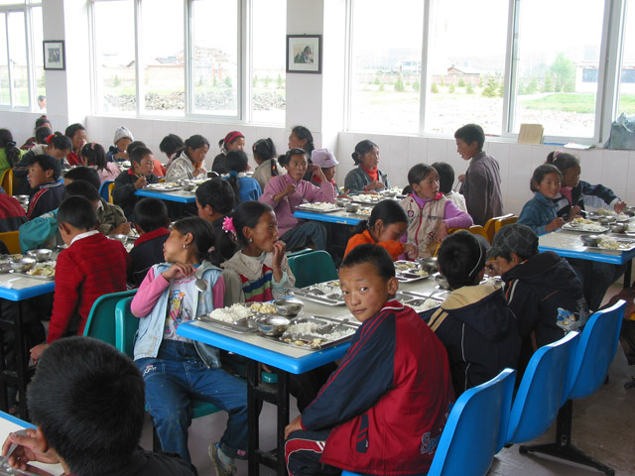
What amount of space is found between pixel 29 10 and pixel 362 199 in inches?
365

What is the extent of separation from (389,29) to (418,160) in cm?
181

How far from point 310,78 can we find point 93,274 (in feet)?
20.6

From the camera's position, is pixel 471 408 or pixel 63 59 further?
pixel 63 59

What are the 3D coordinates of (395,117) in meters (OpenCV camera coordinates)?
(1.02, -1.58, 9.05)

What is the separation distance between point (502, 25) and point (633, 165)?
2.23m

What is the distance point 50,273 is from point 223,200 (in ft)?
4.12

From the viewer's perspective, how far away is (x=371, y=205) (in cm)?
641

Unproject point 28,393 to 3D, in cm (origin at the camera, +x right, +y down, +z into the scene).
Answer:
(-59, 32, 141)

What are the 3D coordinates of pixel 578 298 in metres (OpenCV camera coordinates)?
(1.28, 0.30, 3.37)

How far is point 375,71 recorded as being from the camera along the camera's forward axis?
917 cm

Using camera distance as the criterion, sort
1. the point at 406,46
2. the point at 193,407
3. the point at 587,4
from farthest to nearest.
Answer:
1. the point at 406,46
2. the point at 587,4
3. the point at 193,407

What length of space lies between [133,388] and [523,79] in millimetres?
7351

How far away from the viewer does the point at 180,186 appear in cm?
700

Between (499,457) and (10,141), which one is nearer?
(499,457)

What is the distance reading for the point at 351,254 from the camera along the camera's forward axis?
8.34 feet

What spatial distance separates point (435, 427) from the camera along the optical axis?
2248mm

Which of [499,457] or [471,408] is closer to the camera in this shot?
[471,408]

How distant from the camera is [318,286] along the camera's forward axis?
3.55 metres

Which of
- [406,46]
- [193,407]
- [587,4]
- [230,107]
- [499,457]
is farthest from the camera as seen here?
[230,107]

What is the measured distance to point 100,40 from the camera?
39.8 feet

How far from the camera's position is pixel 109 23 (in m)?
11.9

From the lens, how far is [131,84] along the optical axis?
11812 mm
